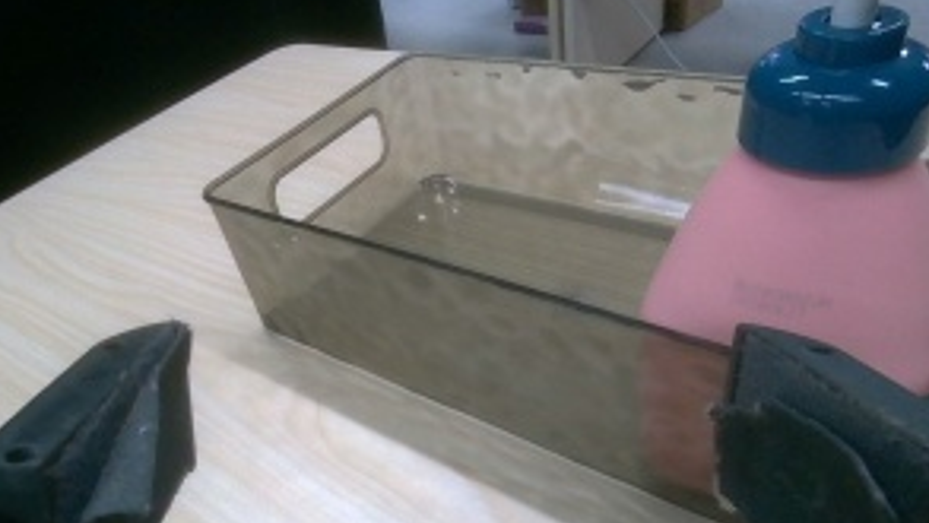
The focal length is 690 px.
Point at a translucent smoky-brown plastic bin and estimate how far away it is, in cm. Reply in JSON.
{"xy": [448, 223], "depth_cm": 37.3}
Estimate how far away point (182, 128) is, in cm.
55.5
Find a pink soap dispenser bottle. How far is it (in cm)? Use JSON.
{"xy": [813, 255], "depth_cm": 15.3}
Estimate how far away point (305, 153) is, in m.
0.329
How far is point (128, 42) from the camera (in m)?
1.089
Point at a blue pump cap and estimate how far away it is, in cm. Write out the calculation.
Location: (844, 87)
Edges: (841, 30), (841, 172)
Apparent size = 172 - 30 = 142 px
True size: about 2.9 cm
Depth = focal length * true size / apparent size = 690 * 2.9 / 142 = 14.1 cm
